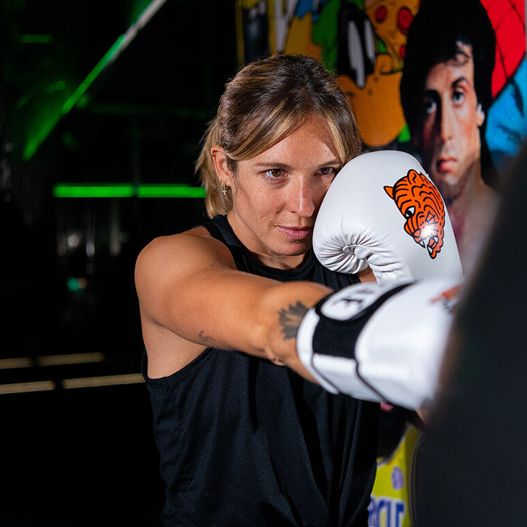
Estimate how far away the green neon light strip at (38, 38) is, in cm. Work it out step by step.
Edges: (20, 38), (53, 39)
True size ≈ 30.6 cm
Size in pixels = √((53 − 20)² + (39 − 38)²) = 33 px
Focal length ≈ 630 px
Distance from the camera = focal length × true size ÷ size in pixels = 630 × 30.6 ÷ 33 = 584.2 cm
